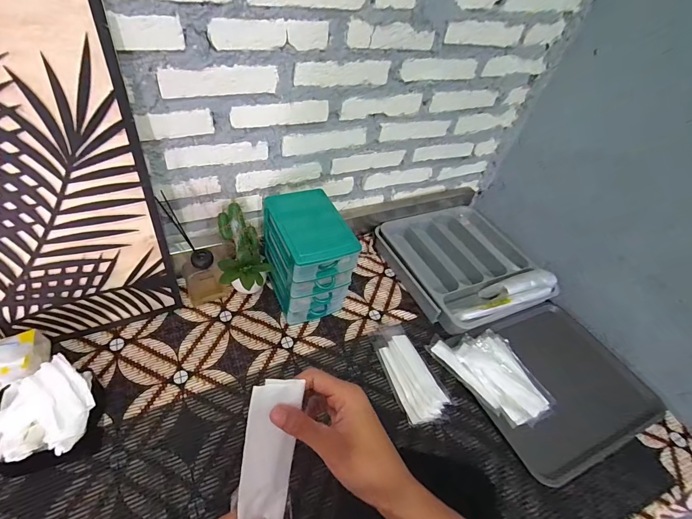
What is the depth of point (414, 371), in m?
0.660
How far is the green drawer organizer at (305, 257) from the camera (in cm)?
74.5
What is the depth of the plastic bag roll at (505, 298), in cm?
78.5
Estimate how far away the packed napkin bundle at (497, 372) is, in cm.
68.8
